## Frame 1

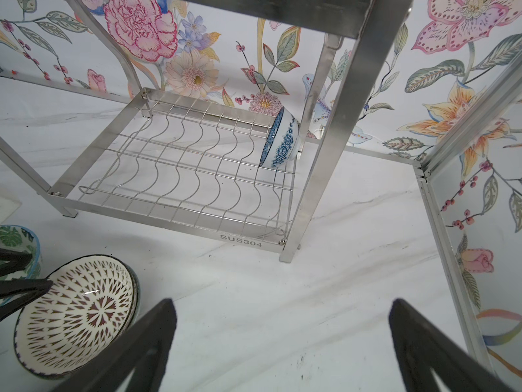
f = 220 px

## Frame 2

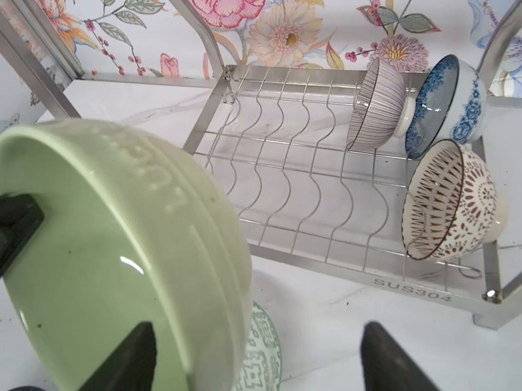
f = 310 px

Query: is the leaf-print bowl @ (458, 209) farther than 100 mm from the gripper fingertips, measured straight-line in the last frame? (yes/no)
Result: yes
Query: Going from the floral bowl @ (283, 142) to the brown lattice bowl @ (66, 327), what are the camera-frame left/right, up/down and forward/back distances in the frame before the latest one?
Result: left by 273 mm, then down by 238 mm, then back by 114 mm
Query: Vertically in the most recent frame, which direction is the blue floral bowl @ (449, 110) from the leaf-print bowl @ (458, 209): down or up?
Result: up
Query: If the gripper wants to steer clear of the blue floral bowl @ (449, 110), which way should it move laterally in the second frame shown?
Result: left
